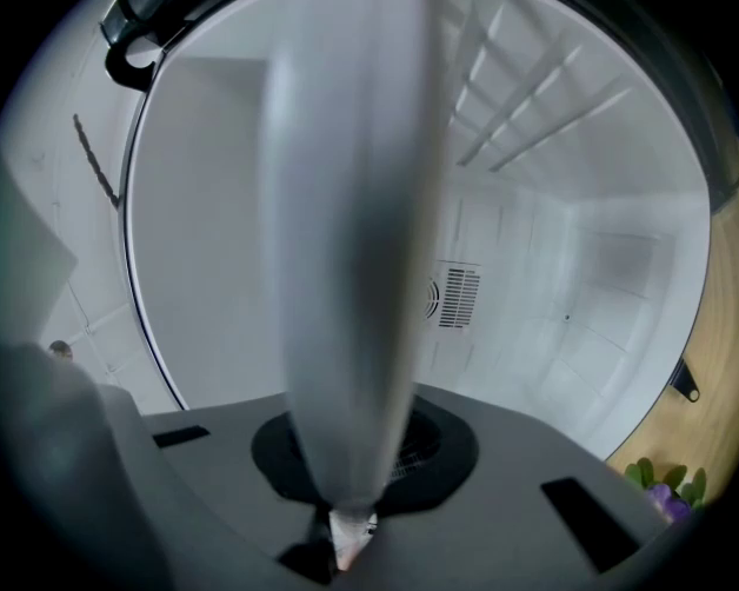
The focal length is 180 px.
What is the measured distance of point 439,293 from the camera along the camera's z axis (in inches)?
9.44

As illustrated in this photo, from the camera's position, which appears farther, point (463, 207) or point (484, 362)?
point (484, 362)

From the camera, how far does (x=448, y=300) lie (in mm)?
241

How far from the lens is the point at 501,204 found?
0.19 metres

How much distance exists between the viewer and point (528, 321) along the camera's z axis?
23.4cm

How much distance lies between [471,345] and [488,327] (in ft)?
0.13

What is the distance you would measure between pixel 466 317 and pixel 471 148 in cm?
21.6

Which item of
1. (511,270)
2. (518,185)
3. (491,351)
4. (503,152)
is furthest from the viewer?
(491,351)

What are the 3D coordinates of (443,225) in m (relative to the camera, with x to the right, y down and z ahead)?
(0.095, -0.091, 0.211)

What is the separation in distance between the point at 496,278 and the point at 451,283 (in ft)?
0.23

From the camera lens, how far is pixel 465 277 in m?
0.23

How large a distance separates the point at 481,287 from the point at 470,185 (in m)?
0.14

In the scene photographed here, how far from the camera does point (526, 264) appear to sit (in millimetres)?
209

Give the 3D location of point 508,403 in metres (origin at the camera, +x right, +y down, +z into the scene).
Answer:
(0.306, 0.239, 0.296)

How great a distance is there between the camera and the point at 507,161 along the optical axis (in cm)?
12.9

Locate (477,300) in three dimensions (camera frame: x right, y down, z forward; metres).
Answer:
(0.157, 0.008, 0.236)

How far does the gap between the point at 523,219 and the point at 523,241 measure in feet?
0.10

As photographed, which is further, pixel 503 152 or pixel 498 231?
pixel 498 231

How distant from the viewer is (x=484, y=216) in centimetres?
19.9

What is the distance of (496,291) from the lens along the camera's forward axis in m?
0.23

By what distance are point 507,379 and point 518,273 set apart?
210 millimetres

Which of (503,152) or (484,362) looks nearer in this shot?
(503,152)

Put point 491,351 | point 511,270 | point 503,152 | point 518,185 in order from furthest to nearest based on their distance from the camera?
point 491,351, point 511,270, point 518,185, point 503,152
